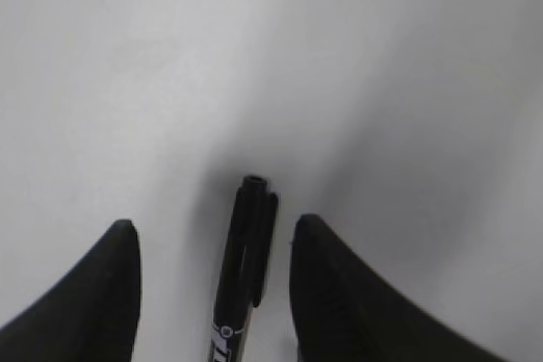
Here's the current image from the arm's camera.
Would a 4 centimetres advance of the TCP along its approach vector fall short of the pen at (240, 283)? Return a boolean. false
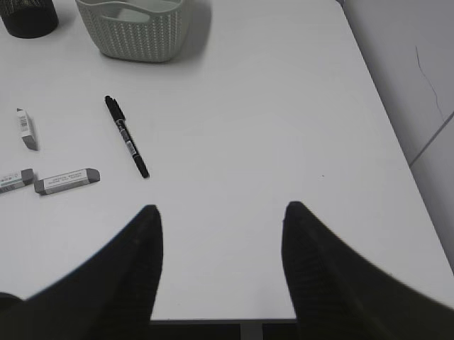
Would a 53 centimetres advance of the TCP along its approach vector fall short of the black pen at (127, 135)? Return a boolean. false
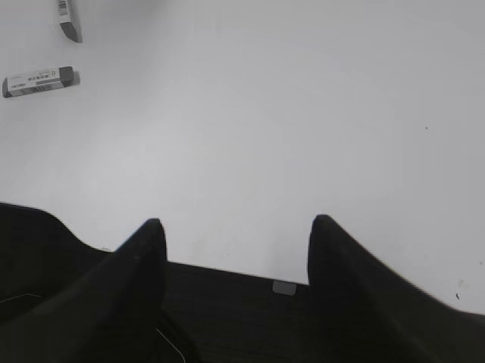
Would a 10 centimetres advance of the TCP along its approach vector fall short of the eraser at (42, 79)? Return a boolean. true
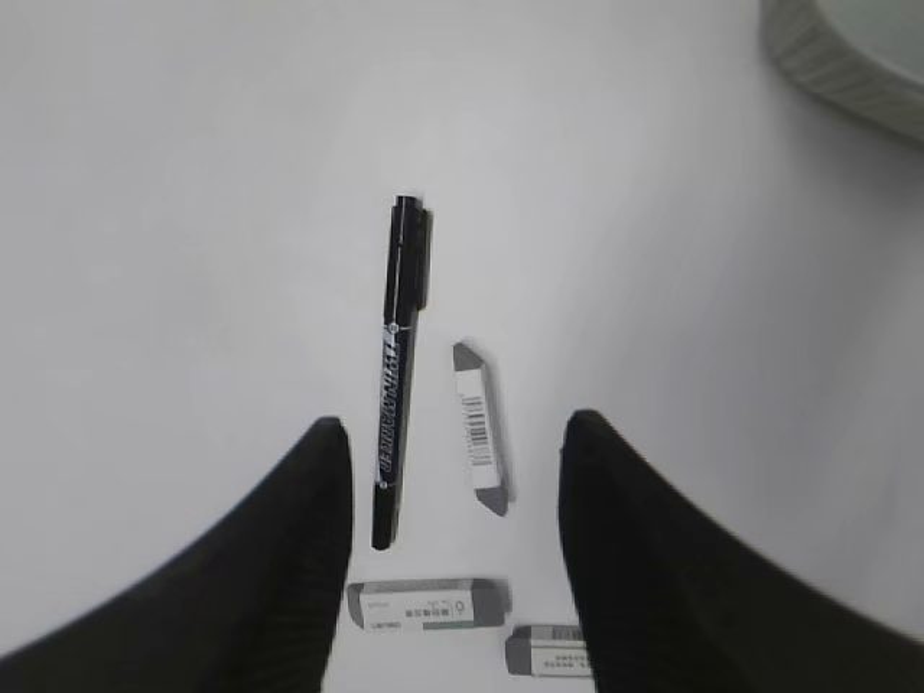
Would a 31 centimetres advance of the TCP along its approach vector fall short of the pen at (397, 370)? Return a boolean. false
